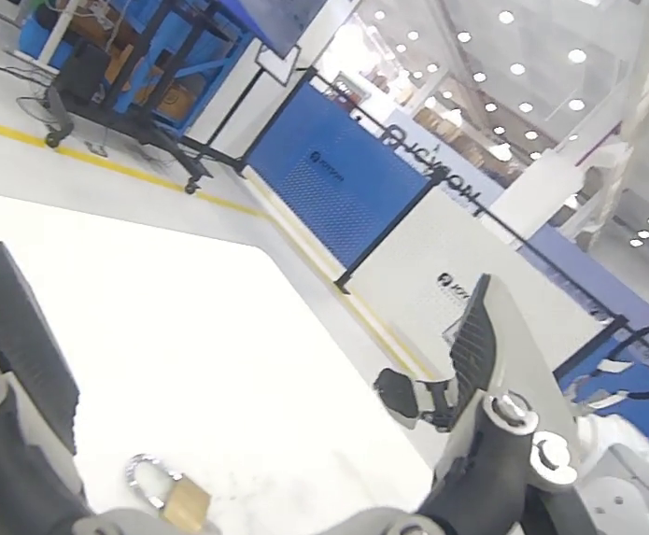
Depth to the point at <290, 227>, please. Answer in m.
around 3.535 m
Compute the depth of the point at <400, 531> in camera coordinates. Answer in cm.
around 6.5 cm
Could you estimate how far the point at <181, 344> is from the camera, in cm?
around 50.0 cm
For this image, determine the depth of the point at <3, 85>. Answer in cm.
around 211.6 cm
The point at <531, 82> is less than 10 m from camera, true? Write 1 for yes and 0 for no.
1
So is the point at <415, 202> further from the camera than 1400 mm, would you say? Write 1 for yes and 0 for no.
1
